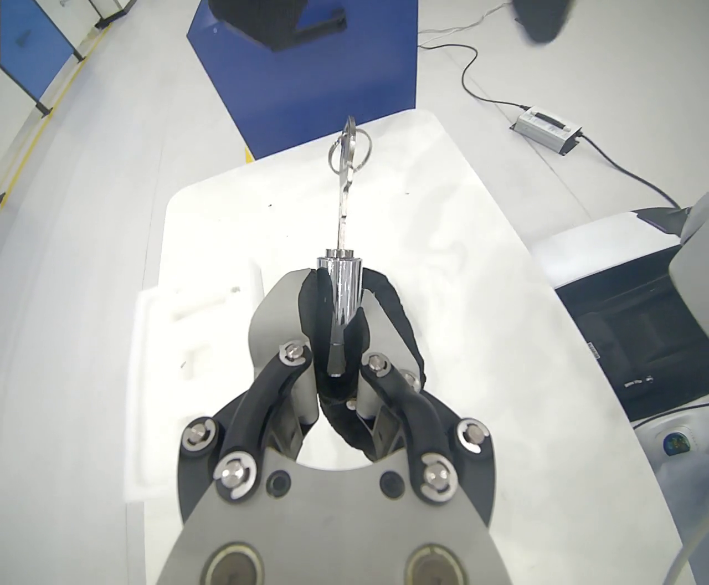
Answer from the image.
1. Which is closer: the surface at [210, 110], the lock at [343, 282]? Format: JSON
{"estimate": "lock at [343, 282]"}
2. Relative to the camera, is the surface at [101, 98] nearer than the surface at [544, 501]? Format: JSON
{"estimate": false}
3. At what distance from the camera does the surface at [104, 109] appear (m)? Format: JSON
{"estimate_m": 2.31}
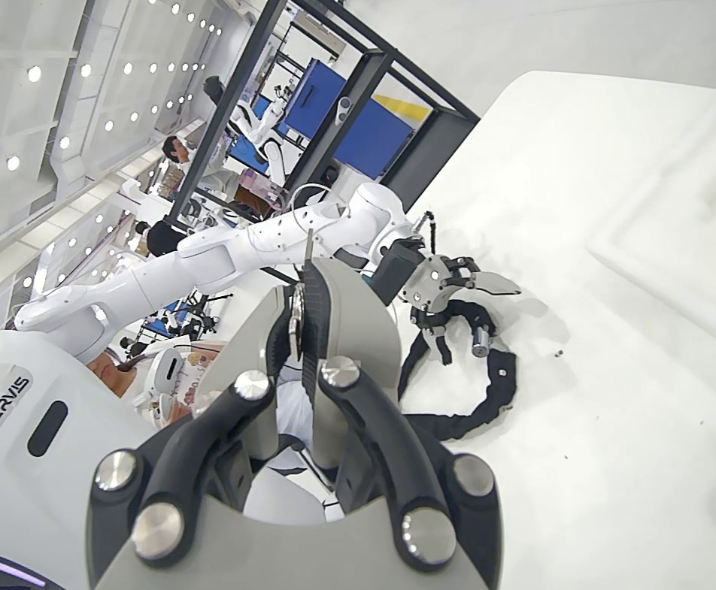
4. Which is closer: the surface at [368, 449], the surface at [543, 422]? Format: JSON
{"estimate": "surface at [368, 449]"}
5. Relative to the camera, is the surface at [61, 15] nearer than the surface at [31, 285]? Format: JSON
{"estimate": true}
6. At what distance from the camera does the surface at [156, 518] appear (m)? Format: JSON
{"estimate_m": 0.06}
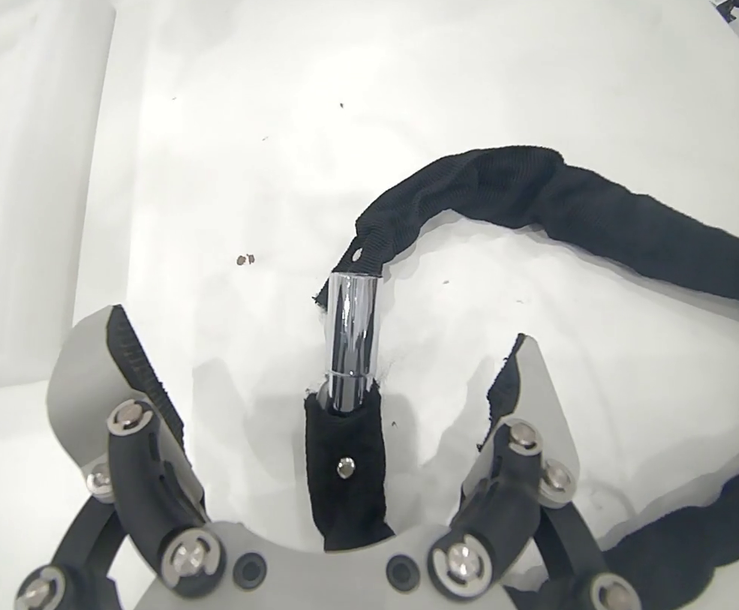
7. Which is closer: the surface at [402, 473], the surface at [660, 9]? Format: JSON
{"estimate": "surface at [402, 473]"}
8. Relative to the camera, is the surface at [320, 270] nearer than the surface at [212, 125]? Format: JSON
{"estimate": true}
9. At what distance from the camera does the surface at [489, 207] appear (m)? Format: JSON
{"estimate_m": 0.16}
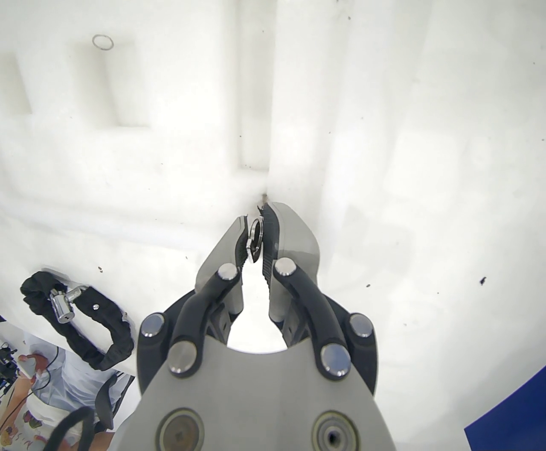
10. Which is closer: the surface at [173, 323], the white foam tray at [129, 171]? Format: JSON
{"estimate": "surface at [173, 323]"}
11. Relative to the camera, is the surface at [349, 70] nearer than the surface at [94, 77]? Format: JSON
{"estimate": true}
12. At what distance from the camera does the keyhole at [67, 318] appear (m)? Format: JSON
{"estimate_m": 0.25}
